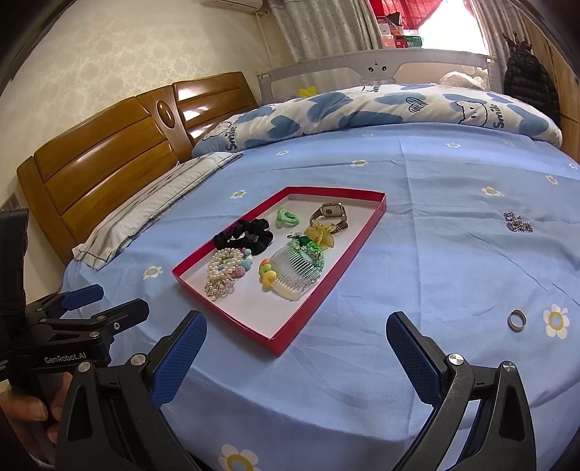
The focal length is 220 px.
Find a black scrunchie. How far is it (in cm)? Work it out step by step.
Position in the image: (258, 226)
Edge pixels: (213, 238), (273, 236)
Size in pixels = √((273 - 213)² + (238 - 236)²) = 60 px
Actual size ≈ 9.2 cm
Depth = focal length × actual size / size in pixels = 220 × 9.2 / 60 = 33.7 cm
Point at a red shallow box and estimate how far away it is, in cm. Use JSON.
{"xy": [270, 319], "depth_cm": 22.1}
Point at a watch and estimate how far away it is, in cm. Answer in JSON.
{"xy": [329, 210], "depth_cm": 35.2}
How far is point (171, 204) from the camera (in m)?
0.654
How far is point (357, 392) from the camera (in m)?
0.137
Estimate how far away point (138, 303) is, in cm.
13.8
